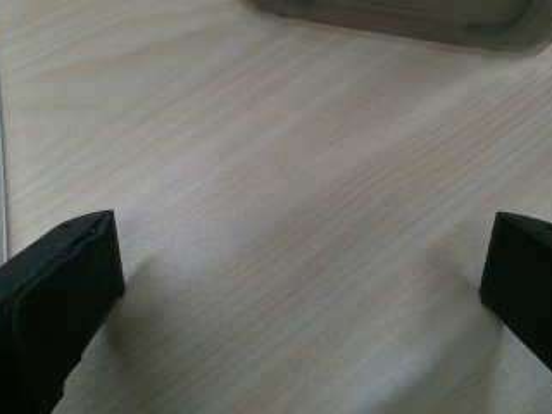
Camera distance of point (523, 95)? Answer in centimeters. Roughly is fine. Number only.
13
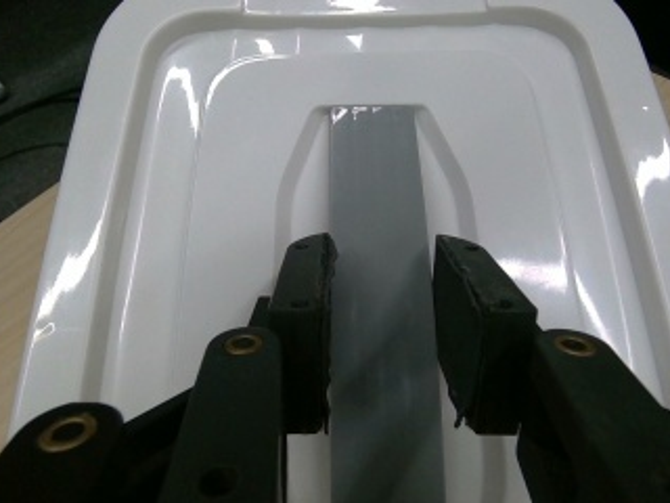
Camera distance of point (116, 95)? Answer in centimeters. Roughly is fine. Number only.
13
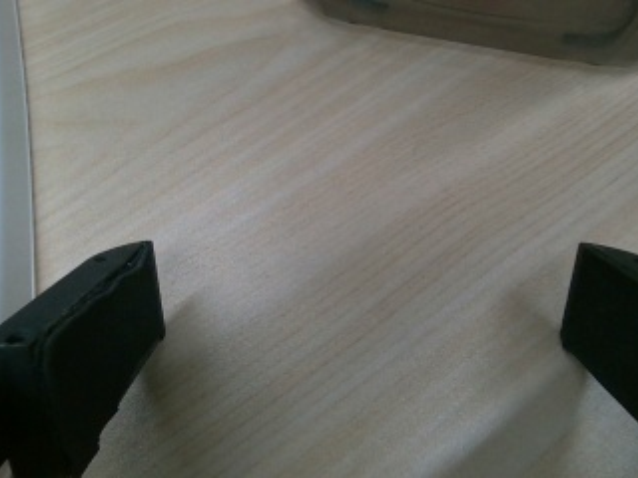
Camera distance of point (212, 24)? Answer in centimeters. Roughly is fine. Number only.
15
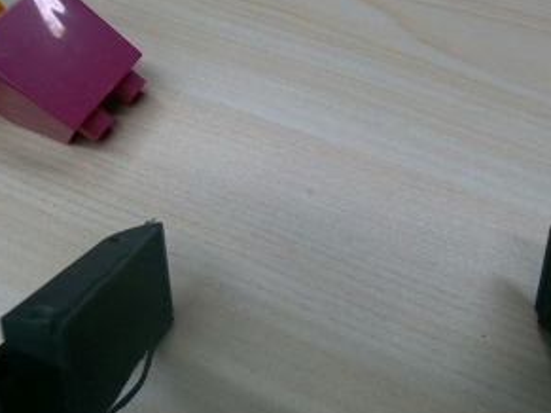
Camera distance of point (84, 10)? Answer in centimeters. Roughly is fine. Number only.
12
